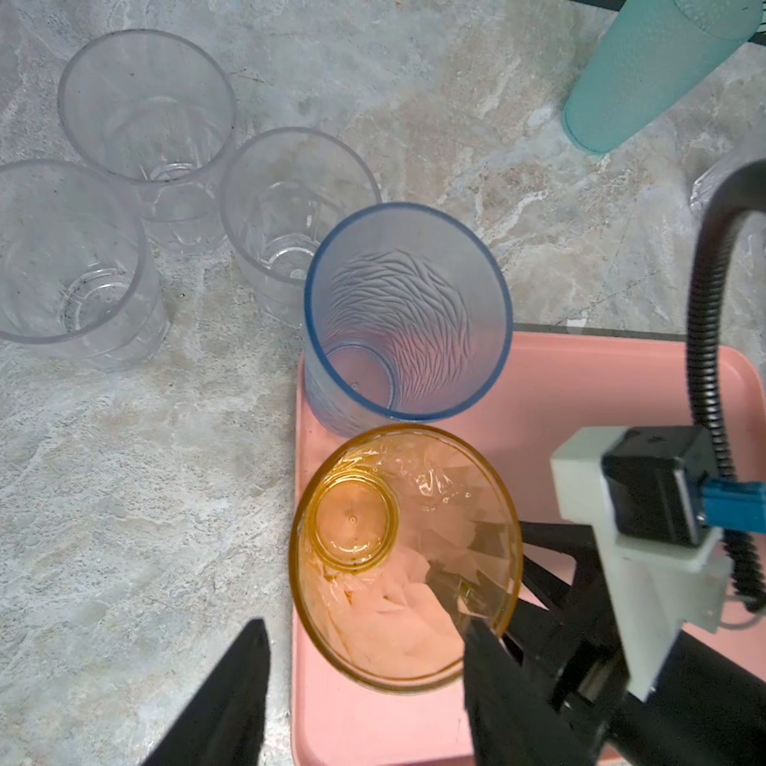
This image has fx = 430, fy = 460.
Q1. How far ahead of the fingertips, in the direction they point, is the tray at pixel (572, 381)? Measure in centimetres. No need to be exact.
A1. 24 centimetres

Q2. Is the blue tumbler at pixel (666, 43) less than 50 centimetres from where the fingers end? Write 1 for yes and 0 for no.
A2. 1

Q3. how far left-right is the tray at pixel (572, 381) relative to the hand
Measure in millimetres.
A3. Right 159 millimetres

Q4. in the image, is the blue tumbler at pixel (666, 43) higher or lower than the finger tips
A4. Higher

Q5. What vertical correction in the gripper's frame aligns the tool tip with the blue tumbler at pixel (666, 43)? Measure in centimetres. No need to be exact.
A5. Up 15 centimetres

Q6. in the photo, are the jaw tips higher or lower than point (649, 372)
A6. Lower

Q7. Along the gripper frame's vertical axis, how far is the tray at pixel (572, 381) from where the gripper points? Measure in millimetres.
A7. Down 56 millimetres

